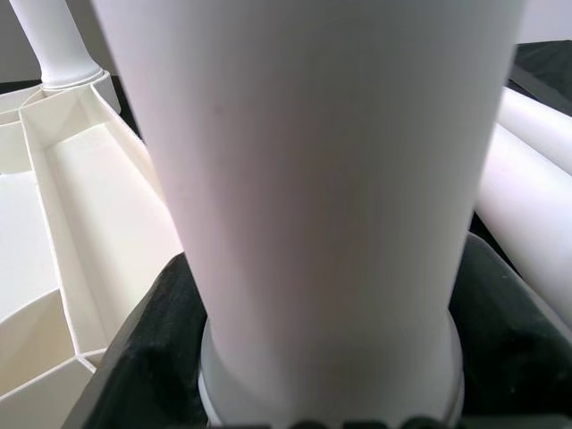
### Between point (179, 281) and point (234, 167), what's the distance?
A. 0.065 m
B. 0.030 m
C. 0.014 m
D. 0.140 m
B. 0.030 m

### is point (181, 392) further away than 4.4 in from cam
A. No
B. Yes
A. No

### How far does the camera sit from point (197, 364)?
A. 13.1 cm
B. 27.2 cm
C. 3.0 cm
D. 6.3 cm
D. 6.3 cm

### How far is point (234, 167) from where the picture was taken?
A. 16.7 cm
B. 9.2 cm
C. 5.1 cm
C. 5.1 cm

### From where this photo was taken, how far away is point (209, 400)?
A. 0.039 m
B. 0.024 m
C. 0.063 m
C. 0.063 m

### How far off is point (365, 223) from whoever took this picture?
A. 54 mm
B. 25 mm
A. 54 mm

